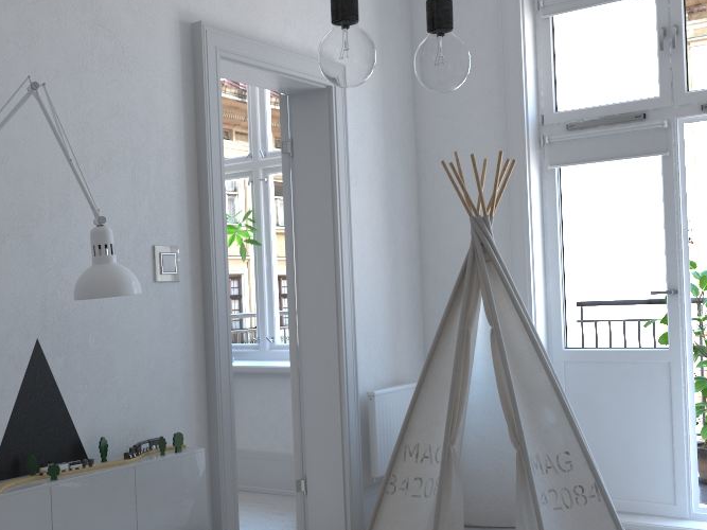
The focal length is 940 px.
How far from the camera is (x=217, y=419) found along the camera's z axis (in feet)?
11.3

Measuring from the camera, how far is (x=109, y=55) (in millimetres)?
3173

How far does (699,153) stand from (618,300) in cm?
2301

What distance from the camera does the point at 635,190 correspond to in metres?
4.42

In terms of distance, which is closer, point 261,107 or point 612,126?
point 612,126

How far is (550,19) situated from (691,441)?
6.88ft

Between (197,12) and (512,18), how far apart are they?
5.59 ft

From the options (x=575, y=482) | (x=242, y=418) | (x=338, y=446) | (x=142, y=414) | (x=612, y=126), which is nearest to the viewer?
(x=142, y=414)

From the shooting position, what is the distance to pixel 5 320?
2.77m

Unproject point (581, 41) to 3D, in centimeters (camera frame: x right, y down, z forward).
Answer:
(108, -106, 456)

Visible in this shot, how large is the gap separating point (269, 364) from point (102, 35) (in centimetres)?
275

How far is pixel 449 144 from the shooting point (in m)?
4.79

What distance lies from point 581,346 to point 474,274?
3.07ft

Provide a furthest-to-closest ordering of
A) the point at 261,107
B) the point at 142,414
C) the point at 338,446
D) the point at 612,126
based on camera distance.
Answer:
the point at 261,107 → the point at 612,126 → the point at 338,446 → the point at 142,414

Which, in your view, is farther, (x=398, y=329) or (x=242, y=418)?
(x=242, y=418)

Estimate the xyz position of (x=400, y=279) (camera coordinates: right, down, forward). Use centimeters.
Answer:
(23, 7, 470)

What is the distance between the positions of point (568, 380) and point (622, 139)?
116cm

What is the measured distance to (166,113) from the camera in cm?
339

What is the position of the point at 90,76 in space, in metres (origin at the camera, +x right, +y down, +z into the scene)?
(-0.87, -0.62, 3.10)

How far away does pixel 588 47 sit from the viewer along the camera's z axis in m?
4.54

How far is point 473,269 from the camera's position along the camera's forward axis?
3.93m

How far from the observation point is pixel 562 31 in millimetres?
4615

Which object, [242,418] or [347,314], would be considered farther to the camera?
[242,418]
